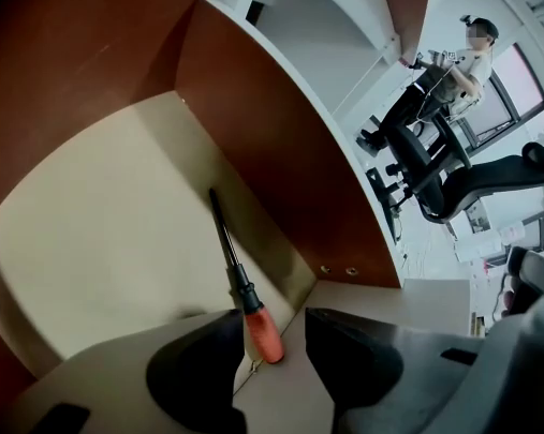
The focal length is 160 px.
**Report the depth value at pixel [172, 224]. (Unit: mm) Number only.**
113

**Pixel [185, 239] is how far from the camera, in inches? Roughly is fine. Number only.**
5

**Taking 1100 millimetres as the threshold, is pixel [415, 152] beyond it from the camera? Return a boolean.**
False

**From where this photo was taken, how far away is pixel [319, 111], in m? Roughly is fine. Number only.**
0.08

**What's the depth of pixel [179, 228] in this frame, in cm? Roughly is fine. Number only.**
12

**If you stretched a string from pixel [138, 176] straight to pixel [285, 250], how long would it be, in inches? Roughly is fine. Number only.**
6

